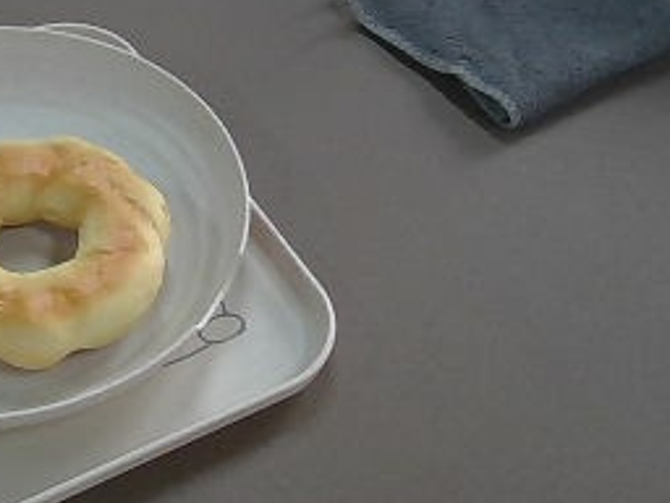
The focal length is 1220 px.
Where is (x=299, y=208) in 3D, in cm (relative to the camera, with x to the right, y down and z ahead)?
(-1.5, -1.8, 50.1)

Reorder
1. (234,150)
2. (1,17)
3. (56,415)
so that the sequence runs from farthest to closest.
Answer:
(1,17)
(234,150)
(56,415)

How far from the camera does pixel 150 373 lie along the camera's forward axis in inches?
16.49

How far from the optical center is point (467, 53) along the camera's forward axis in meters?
0.561

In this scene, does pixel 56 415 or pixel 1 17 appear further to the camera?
pixel 1 17

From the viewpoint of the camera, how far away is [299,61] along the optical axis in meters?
0.561

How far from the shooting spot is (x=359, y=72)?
22.04 inches

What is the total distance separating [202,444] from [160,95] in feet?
0.514

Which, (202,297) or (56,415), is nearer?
(56,415)

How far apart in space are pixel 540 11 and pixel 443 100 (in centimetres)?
7.4

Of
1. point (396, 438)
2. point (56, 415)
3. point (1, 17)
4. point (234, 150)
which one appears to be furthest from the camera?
point (1, 17)

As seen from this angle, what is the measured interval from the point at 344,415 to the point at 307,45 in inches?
8.00

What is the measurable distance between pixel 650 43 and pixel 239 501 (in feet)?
0.995

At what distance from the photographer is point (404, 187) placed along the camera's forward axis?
1.690 feet

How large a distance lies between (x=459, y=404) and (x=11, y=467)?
160 mm

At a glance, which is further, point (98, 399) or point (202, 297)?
point (202, 297)

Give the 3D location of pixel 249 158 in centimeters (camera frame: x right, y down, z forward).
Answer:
(-3.6, -4.0, 51.6)

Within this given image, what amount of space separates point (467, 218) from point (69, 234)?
162 millimetres

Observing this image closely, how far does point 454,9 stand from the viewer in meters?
0.583

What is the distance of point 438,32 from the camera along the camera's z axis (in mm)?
571

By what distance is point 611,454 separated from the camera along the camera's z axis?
44.0 centimetres

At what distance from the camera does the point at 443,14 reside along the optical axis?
1.903ft

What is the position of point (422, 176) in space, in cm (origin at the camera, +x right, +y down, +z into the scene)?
(3.7, -3.1, 52.0)
